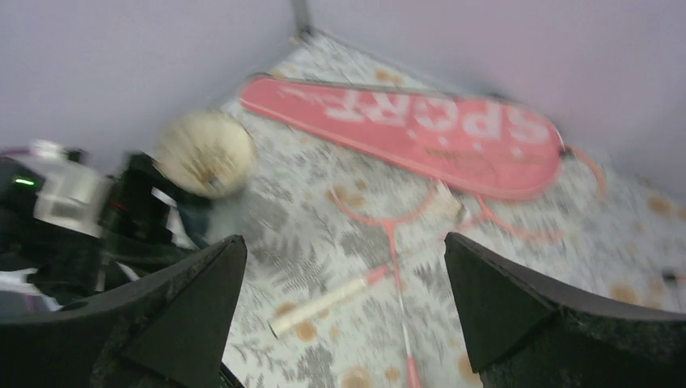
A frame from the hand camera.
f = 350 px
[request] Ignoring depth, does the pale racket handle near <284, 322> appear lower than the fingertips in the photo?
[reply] Yes
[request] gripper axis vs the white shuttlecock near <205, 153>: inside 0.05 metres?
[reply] No
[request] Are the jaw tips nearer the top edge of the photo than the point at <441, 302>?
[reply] Yes
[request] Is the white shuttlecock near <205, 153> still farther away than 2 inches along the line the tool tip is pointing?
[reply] Yes
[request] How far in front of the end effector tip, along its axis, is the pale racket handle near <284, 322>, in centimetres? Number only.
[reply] 11.3
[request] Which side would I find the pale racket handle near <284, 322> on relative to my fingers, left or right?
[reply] left
